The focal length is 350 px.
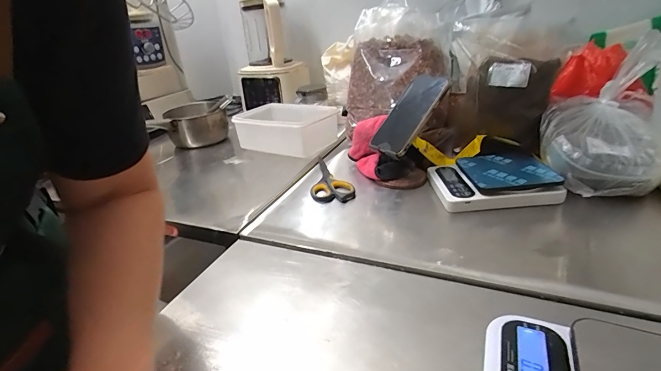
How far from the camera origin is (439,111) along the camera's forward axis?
2.417 feet

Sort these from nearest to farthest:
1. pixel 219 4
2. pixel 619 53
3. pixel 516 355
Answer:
pixel 516 355
pixel 619 53
pixel 219 4

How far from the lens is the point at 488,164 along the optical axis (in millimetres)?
574

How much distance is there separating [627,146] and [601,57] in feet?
0.637

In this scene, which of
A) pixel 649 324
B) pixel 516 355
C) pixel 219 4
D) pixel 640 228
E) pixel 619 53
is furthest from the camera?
pixel 219 4

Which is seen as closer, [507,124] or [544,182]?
[544,182]

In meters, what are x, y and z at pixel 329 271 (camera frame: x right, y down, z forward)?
(-0.002, 0.105, 0.432)

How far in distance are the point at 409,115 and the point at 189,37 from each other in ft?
3.422

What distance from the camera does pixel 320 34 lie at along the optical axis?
1.092 m

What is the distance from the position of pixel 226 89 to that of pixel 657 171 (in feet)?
4.063

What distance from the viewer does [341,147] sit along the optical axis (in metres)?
0.810

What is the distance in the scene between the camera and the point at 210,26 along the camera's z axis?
1267 mm

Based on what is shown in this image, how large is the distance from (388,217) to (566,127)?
316 mm

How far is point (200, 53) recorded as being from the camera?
1.316m

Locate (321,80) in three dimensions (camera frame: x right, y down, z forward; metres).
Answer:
(-0.027, -0.334, 1.124)

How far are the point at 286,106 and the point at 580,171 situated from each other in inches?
25.15

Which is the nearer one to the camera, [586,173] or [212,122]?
[586,173]

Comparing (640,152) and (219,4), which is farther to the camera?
(219,4)

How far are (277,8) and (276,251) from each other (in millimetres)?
716

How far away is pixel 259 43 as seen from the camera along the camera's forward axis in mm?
1008

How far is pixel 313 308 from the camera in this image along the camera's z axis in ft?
1.241

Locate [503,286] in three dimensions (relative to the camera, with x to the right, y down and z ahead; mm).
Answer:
(182, 107, 374)

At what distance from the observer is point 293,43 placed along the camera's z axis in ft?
3.780
